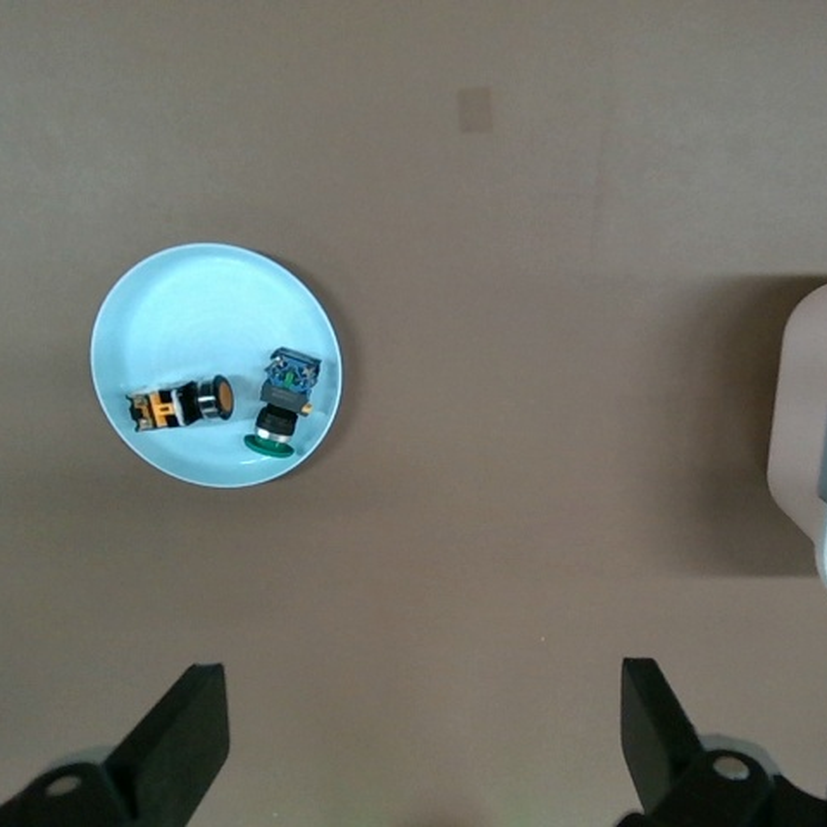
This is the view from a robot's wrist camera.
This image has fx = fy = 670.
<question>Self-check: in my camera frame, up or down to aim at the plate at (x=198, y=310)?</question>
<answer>Up</answer>
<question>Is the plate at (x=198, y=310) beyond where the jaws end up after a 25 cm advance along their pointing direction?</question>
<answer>Yes</answer>
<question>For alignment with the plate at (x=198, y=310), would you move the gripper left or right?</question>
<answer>Left</answer>
